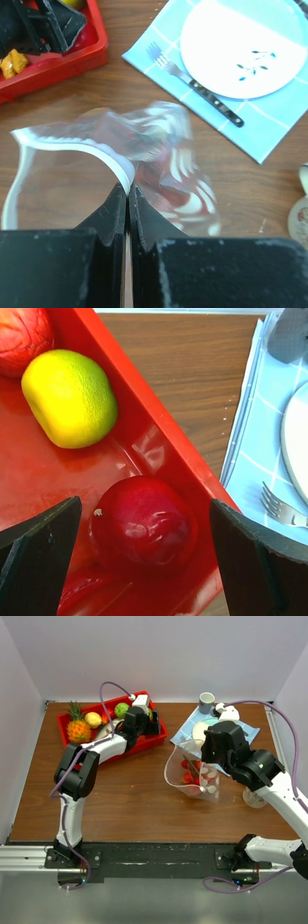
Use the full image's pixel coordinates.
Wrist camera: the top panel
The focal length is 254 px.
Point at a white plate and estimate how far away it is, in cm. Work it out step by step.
Position in the image: (244, 48)
Edge pixels: (181, 49), (307, 49)
Size in pixels = 307 - 181 = 126 px
Physical size ≈ 20.7 cm
Distance = focal length × physical size / size in pixels = 254 × 20.7 / 126 = 41.7 cm
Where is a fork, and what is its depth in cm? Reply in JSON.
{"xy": [202, 93], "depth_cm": 43.2}
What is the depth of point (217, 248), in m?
0.032
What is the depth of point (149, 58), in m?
0.462
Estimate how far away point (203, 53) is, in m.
0.442
